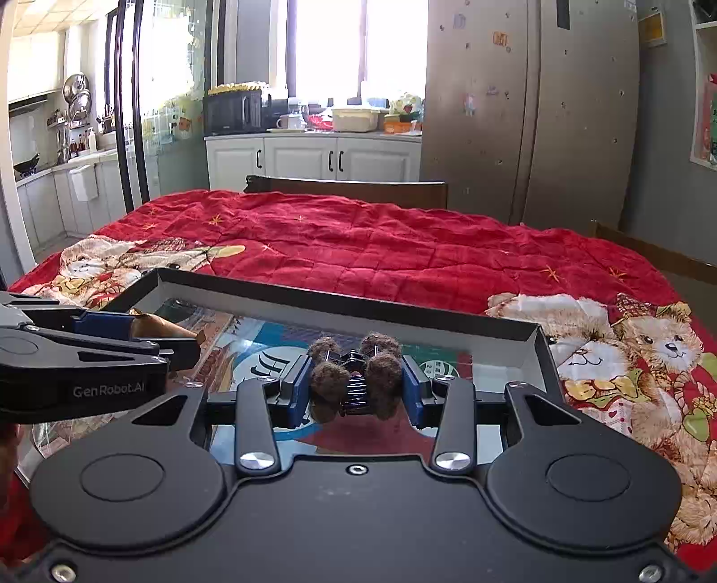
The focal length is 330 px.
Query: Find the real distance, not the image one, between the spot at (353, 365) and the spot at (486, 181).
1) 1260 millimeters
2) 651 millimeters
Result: 1)
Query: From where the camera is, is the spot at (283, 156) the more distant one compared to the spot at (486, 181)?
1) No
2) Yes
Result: 2)
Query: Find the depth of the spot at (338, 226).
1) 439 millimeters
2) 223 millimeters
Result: 1)
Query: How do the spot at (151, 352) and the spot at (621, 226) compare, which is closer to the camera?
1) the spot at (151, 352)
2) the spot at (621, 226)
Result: 1)
